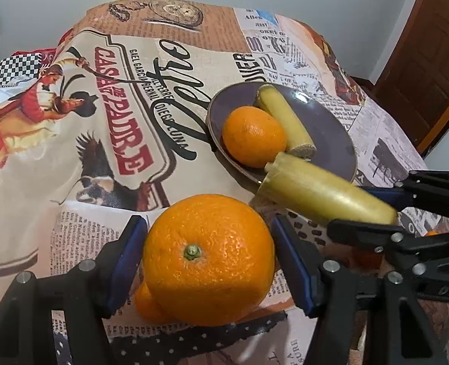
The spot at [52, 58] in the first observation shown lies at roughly 48.6cm from the camera.
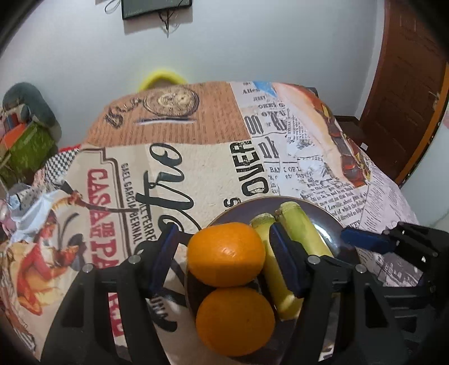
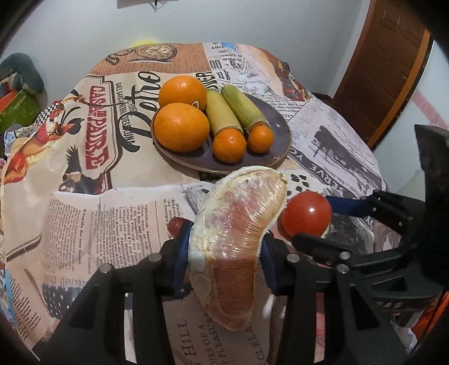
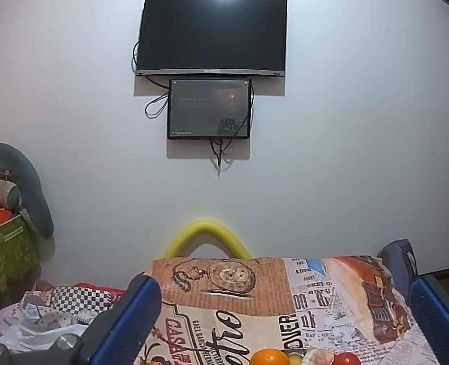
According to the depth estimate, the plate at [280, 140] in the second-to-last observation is 22.4cm from the camera.
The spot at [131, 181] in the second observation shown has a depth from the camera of 24.3cm.
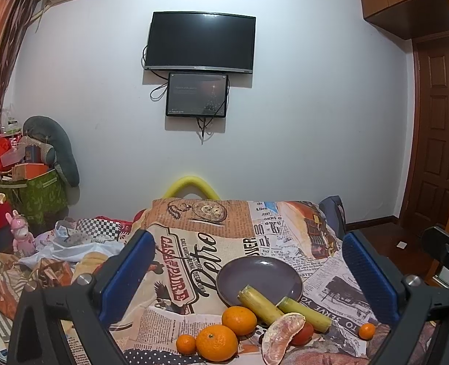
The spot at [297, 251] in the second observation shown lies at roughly 8.2cm from the camera.
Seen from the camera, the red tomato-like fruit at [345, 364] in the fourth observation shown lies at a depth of 40.1cm.
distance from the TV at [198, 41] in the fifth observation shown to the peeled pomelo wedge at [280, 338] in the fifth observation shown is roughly 156.3cm
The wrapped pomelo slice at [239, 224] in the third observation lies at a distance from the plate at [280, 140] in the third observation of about 16.8cm.
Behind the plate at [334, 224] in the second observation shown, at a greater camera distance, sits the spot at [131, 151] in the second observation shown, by 9.1cm.
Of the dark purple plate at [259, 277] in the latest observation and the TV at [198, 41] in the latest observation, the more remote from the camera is the TV.
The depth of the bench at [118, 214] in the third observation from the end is 14.6cm.
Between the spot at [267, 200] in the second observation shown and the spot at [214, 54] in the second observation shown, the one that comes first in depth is the spot at [267, 200] in the second observation shown.
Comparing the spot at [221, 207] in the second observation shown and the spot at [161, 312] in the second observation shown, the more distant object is the spot at [221, 207] in the second observation shown.
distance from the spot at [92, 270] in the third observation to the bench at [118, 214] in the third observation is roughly 6.5cm
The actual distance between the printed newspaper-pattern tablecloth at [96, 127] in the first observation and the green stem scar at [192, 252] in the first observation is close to 19.3cm.
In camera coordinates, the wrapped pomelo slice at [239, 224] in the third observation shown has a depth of 9.4cm.
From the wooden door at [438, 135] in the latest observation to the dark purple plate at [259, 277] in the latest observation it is 211.1cm.
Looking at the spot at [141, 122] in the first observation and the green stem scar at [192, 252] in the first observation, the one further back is the spot at [141, 122] in the first observation.
